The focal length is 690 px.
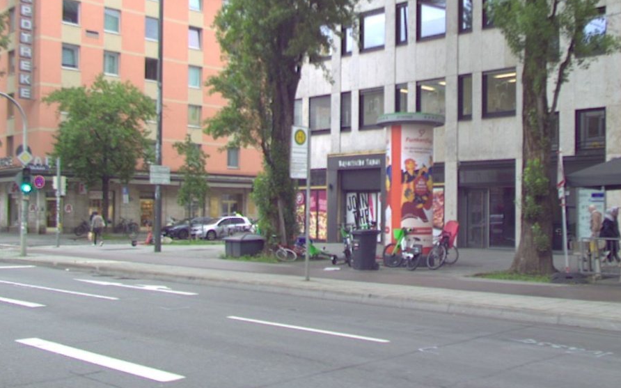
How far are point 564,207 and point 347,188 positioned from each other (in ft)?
53.9

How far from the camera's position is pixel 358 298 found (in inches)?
500

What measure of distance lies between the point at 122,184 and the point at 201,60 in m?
13.6

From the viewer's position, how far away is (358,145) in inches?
1191

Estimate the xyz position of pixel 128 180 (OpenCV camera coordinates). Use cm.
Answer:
(-1159, -88, 4512)

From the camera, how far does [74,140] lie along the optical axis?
38.1 metres

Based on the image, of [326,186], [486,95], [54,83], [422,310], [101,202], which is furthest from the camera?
[101,202]

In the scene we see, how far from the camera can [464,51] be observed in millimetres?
26596

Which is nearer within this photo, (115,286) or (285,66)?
(115,286)

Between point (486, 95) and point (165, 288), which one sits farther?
point (486, 95)

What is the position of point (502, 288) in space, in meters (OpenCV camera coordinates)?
(3.85, 1.84, 13.73)

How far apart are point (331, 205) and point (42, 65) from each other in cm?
2480

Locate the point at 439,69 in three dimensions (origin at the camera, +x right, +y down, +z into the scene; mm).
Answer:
(5155, -4820, 27399)

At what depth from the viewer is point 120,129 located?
39.7 m

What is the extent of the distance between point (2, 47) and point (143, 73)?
9.93 meters

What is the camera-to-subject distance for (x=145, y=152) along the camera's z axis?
44.0 meters

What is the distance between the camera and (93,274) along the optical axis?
19.1 meters

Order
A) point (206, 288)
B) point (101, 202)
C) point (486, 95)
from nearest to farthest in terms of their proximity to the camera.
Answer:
point (206, 288) < point (486, 95) < point (101, 202)

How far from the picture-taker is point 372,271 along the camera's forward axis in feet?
58.5

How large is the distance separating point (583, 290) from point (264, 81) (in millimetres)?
12504

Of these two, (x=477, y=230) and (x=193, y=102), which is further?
(x=193, y=102)

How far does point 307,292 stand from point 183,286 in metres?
3.37

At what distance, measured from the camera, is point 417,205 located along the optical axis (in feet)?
62.8
